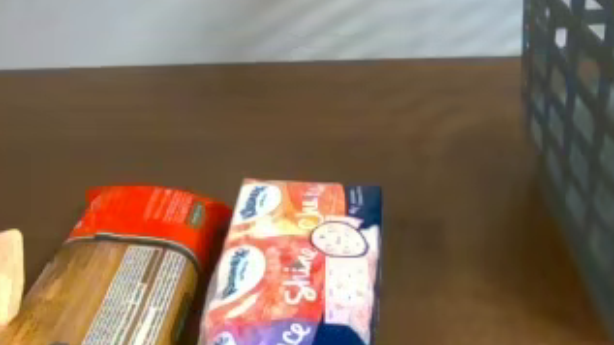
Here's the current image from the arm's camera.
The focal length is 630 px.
Please tell me the depth of the point at <299, 206> as seen from the camera. Answer in cm.
31.0 cm
Please tell me the depth of the point at <390, 278> as seen from the camera. Answer in cm.
35.5 cm
Please tell me the depth of the point at <295, 142> as seen from the camera. Answer in cm.
49.1 cm
Please tell me the depth of the point at <262, 200> as seen from the camera. Answer in cm.
31.6 cm
Please tell me the depth of the point at <2, 219> as seen from the camera. Answer in cm.
41.8 cm
Please tell me the depth of the point at <591, 82> as seen from the camera. Answer in cm.
29.4 cm
Compute the depth of the point at <303, 43> in camera coordinates. Answer in cm.
61.6 cm
